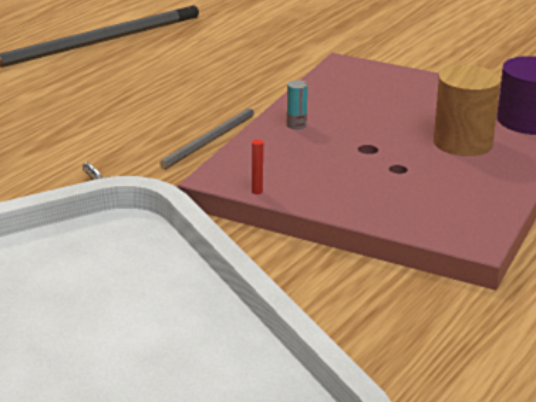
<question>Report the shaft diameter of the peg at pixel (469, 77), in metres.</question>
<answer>0.025</answer>
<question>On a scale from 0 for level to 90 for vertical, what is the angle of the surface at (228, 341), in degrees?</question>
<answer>0</answer>
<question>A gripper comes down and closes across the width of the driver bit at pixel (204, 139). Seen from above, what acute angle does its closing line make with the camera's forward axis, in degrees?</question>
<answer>56</answer>
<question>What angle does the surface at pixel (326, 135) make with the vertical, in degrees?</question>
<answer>90</answer>
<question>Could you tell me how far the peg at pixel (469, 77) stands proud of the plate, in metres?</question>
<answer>0.031</answer>
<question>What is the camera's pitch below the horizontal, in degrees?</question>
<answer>30</answer>
